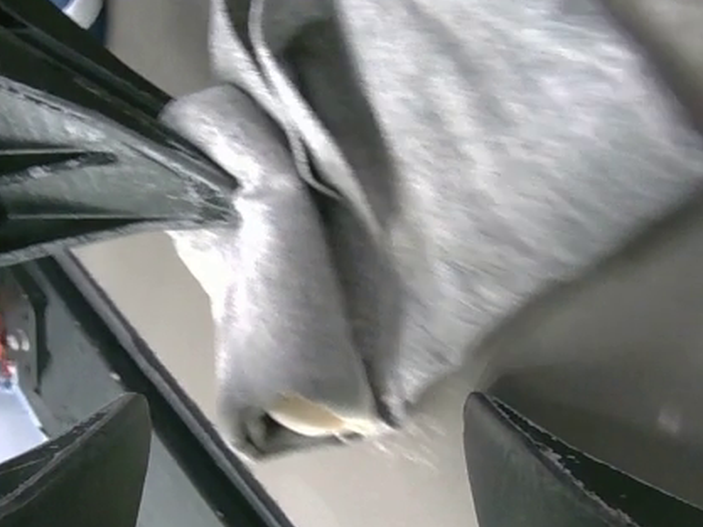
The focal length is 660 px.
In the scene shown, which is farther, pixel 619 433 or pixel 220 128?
pixel 220 128

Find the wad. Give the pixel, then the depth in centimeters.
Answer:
[461, 127], 12.0 centimeters

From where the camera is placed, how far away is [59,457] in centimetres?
9.8

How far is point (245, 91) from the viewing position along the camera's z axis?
0.163 metres

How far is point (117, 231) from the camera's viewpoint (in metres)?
0.175

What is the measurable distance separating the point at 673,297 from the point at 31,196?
0.153m

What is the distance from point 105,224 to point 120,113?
0.033 metres

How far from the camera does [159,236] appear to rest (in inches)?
9.86

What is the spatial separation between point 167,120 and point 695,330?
0.411ft

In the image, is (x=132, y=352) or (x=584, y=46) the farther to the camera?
(x=132, y=352)

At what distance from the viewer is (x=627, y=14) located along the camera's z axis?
112 mm

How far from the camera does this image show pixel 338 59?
0.155 metres

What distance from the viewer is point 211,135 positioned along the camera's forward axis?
16.1cm

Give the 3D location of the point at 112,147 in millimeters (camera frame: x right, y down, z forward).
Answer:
(-58, -28, 159)

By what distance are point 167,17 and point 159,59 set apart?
0.049ft

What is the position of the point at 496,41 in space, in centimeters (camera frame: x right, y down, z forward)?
(2.4, -3.7, 11.5)

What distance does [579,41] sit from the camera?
0.106 meters

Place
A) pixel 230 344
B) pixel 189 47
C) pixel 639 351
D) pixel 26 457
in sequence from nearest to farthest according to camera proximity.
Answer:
pixel 26 457 < pixel 639 351 < pixel 230 344 < pixel 189 47
